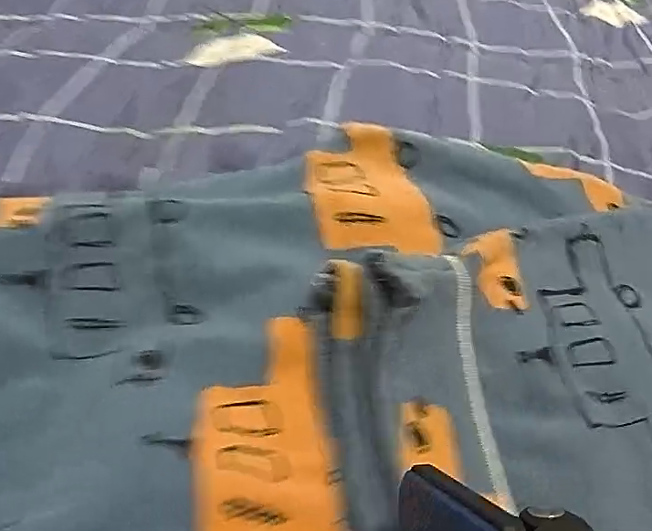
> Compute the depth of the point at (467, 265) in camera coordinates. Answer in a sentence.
The range from the camera to the point at (467, 265) is 9.0 inches.
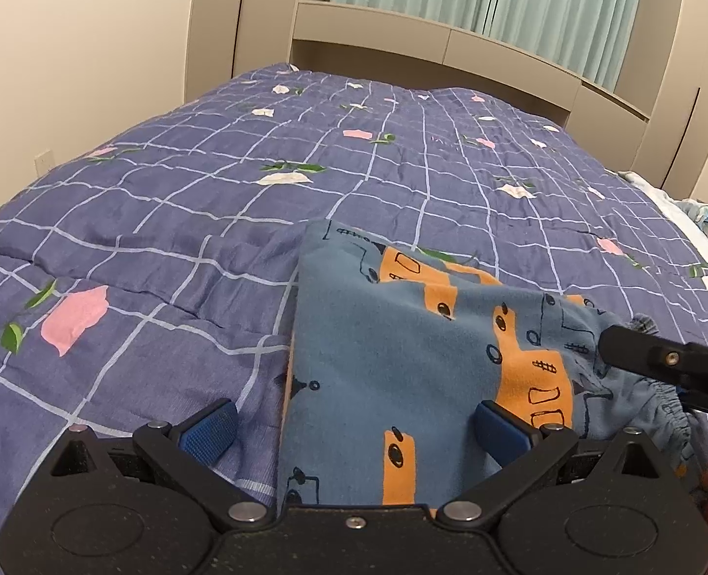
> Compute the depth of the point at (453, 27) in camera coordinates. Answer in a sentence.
The range from the camera to the point at (453, 27) is 51.9 inches.
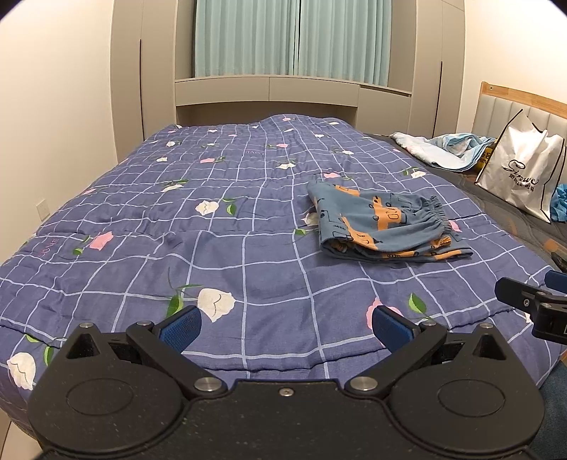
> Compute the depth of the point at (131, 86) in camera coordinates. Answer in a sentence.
The range from the camera to the point at (131, 86) is 58.5 inches.
